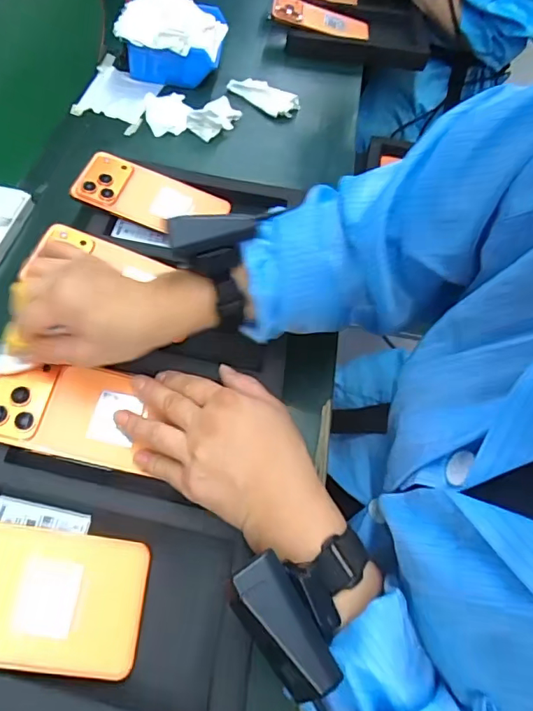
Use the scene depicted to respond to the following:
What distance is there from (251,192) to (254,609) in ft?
1.332

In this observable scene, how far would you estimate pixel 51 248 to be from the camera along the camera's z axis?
0.374 metres

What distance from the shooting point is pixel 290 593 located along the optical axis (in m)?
0.288

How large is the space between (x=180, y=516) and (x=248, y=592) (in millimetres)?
90

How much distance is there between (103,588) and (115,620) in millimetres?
20

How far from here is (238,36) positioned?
77.4cm

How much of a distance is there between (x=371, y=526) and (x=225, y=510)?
16.4 cm

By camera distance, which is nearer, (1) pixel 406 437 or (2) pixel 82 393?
(1) pixel 406 437

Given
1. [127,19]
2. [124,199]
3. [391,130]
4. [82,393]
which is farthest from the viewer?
[391,130]

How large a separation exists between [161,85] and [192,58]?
61mm

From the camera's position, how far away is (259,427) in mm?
337

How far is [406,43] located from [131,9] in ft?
1.666

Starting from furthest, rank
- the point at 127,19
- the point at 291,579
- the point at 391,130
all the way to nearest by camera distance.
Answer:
the point at 391,130 → the point at 127,19 → the point at 291,579

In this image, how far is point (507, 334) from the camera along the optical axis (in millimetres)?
273

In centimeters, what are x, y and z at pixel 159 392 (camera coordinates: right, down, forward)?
(-8.7, 2.7, 37.9)

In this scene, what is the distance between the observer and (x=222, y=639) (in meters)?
0.335

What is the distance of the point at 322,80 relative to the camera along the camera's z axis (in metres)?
0.697

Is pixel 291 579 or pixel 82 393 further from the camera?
pixel 82 393

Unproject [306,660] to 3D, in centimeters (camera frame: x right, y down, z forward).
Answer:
(1.8, 15.4, 27.6)

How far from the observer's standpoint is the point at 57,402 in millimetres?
369

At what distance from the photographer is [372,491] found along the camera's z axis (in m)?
0.462

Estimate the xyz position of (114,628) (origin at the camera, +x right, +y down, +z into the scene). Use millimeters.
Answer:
(-101, 174, 328)

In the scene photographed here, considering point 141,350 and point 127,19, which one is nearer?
point 141,350
